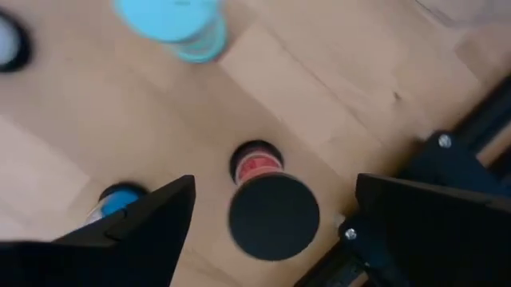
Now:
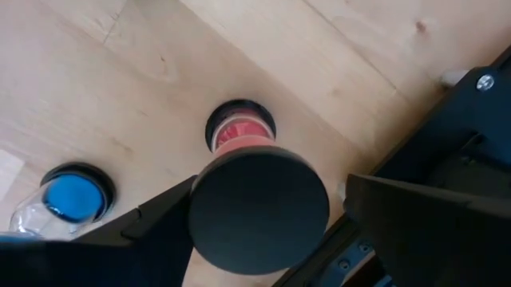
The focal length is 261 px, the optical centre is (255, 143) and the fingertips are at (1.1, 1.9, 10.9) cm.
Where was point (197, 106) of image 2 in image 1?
[225, 143]
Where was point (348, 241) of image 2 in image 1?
[339, 266]
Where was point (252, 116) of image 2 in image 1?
[267, 153]
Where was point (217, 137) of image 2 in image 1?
[240, 168]
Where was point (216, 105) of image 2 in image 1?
[240, 144]
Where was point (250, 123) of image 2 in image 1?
[265, 159]
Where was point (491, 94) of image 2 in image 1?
[450, 150]
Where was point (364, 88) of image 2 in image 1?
[355, 139]
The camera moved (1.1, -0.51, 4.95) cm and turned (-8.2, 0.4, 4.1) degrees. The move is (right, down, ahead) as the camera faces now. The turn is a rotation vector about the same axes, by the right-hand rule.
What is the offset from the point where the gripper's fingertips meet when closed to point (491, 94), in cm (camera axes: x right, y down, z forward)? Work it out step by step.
In image 1: (450, 150)
Lens distortion: small
Corrected for the turn = (450, 150) rotated by (8.2, -0.4, -4.1) degrees = (448, 99)
Shift in x = 448 - 491 = -43 px
Pixels from centre = 448 - 255 = 193 px
Depth = (focal length * move right - pixels from centre * move ahead) / shift = (261 * 1.1 - 193 * 4.95) / (-43) = (287.1 - 955.35) / (-43) = -668.25 / (-43) = 15.5 cm
Right of the camera ≈ 14.2 cm
Down from the camera ≈ -2.9 cm
From the fingertips = (right, down, depth) - fingertips = (14.2, -2.9, 15.5) - (1.1, 1.9, 10.9) = (13.1, -4.8, 4.6) cm
Would the fingertips close on that exact spot? no
